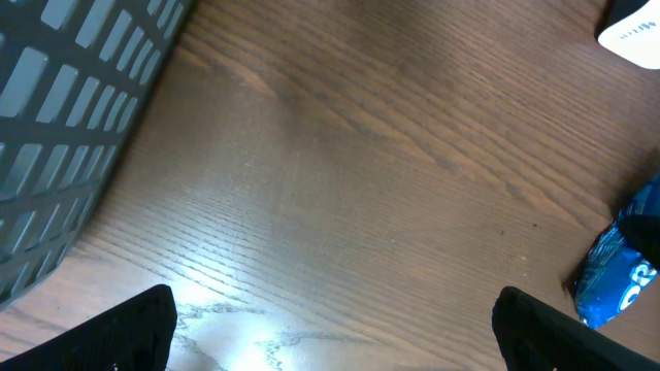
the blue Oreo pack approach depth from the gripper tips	18.8 centimeters
